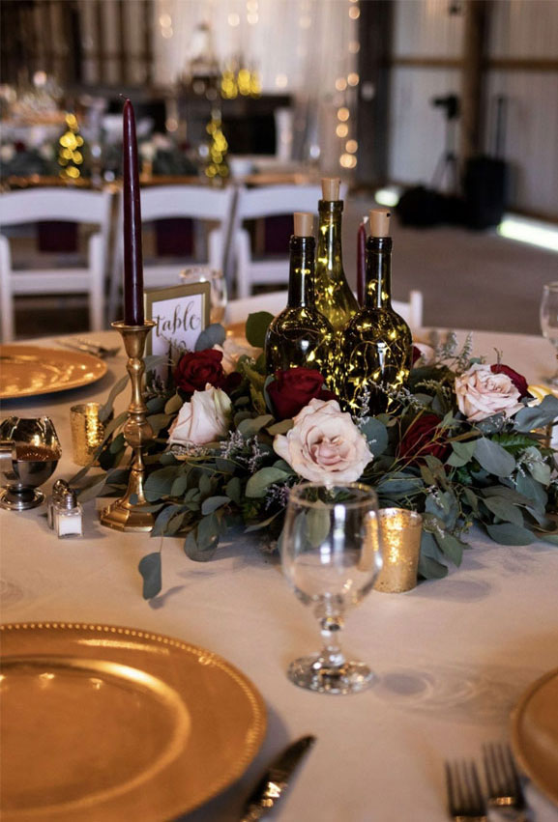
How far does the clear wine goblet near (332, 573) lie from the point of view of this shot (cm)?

139.7 centimeters or so.

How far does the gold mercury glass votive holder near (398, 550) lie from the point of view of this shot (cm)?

159.0 centimeters or so.

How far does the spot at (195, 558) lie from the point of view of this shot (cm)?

167.1 centimeters or so.

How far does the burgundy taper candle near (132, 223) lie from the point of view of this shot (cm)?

163.7 centimeters or so.

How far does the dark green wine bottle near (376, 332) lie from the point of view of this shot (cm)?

176.9 centimeters or so.

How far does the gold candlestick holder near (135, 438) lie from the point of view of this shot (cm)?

171.6 centimeters or so.

